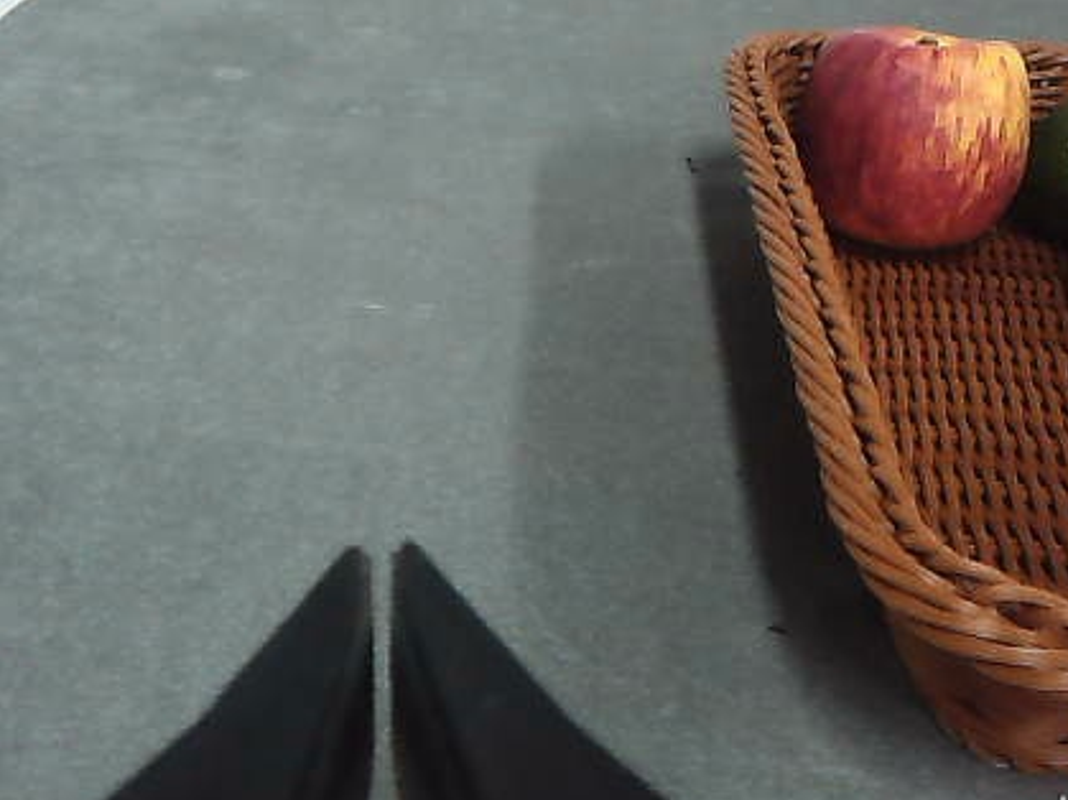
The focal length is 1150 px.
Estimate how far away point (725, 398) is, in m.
0.34
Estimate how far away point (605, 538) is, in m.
0.29
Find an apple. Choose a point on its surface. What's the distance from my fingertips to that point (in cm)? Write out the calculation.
Where the fingertips would meet: at (393, 580), depth ≈ 12.3 cm
Apple: at (911, 133), depth ≈ 35.6 cm
Ahead = object depth - fingertip depth = 35.6 - 12.3 = 23.3 cm
Right of the fingertips ≈ 16.1 cm
Down from the fingertips ≈ -8.1 cm
Total distance = √(ahead² + right² + down²) = √(23.3² + 16.1² + (-8.1)²) = 29.5 cm
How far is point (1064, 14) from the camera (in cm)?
63.1
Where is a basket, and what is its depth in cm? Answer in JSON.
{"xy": [990, 429], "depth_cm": 31.4}
